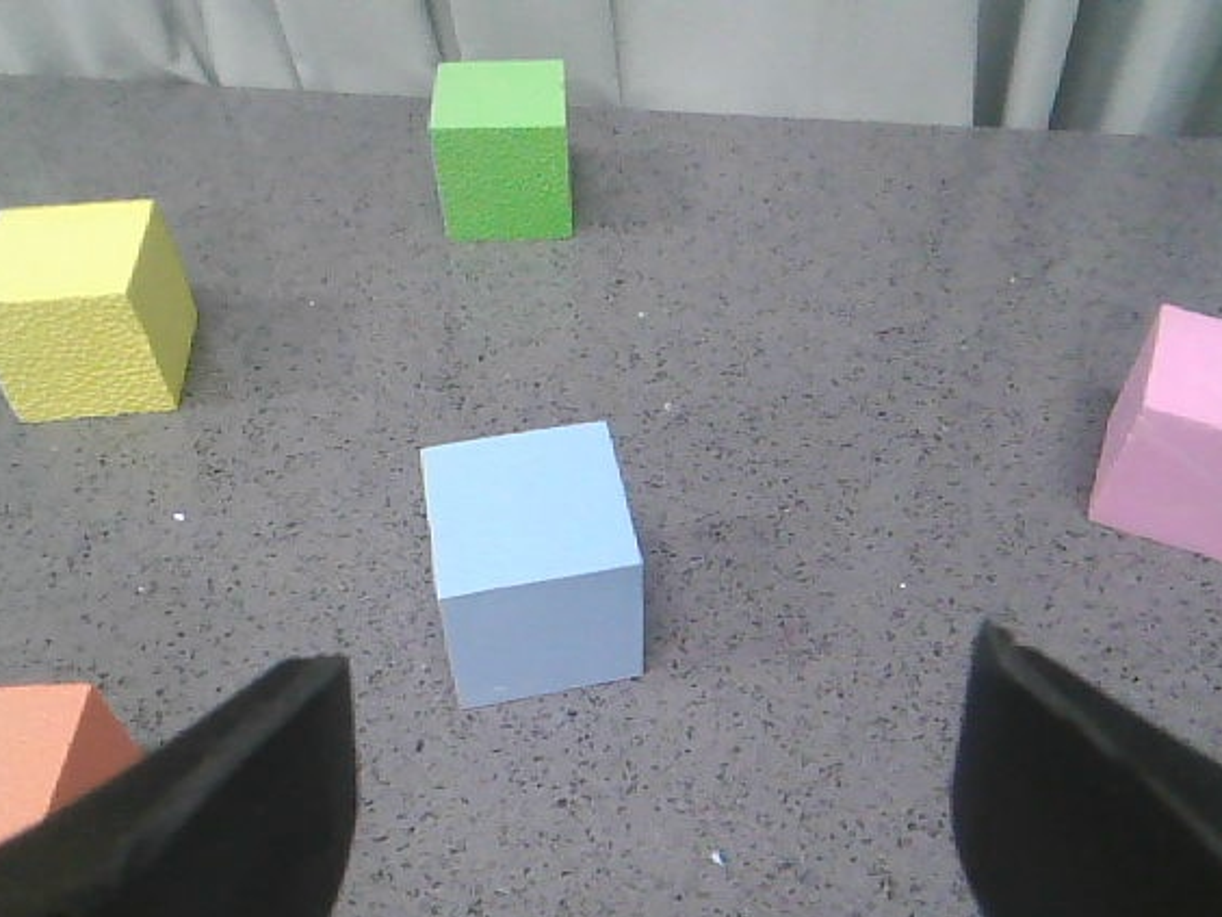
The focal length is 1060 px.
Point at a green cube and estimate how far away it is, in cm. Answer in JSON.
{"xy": [499, 120], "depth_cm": 47.6}
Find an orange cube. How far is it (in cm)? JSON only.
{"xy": [35, 746], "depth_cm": 26.4}
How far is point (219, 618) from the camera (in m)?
0.367
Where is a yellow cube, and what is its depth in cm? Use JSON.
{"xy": [74, 304], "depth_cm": 39.1}
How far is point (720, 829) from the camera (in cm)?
31.8
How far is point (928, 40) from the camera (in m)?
0.565
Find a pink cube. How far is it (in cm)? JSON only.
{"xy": [1220, 460], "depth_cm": 35.5}
